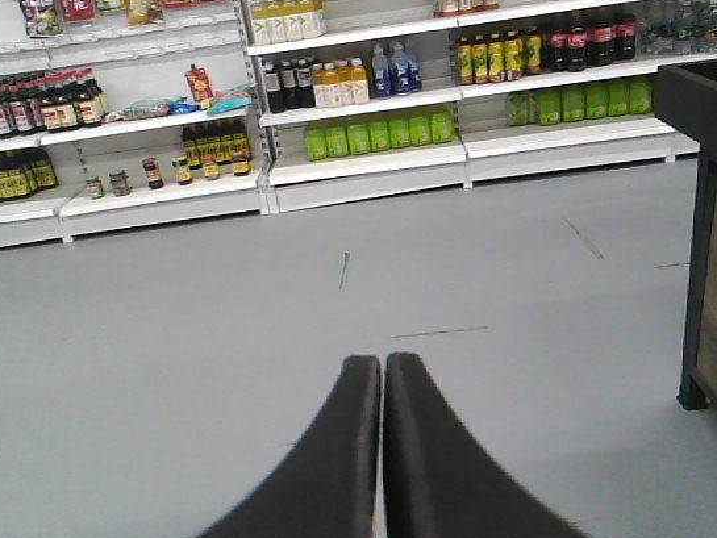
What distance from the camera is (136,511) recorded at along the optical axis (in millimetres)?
1426

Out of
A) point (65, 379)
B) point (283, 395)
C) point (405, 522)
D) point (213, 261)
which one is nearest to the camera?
point (405, 522)

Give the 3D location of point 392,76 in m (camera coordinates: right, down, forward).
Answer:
(0.149, -0.848, 2.840)

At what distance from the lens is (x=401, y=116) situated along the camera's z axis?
2970mm

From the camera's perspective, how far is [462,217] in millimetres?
2594

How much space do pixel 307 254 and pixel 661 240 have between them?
1255mm

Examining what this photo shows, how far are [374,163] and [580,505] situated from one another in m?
1.919

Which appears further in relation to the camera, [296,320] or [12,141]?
[12,141]

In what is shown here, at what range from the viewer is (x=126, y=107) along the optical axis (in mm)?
3167

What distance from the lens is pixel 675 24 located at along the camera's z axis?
9.193 feet

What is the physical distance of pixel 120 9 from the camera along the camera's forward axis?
2.938 metres

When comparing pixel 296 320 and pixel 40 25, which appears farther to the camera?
pixel 40 25

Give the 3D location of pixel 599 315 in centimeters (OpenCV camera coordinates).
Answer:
(67.4, 12.9, 182.4)

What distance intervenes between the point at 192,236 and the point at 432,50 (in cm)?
139.3

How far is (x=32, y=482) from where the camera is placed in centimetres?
156.0

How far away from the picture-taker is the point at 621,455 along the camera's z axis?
1348mm

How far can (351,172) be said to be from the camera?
286.1 cm

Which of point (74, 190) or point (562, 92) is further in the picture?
point (74, 190)

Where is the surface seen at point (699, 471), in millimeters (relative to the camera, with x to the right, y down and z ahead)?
(665, 396, 1283)

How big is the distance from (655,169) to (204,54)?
6.885 ft

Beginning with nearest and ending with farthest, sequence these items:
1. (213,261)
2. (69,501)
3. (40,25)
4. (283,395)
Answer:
1. (69,501)
2. (283,395)
3. (213,261)
4. (40,25)

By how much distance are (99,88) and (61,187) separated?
57.2 centimetres

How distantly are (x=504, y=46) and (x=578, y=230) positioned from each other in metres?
0.935
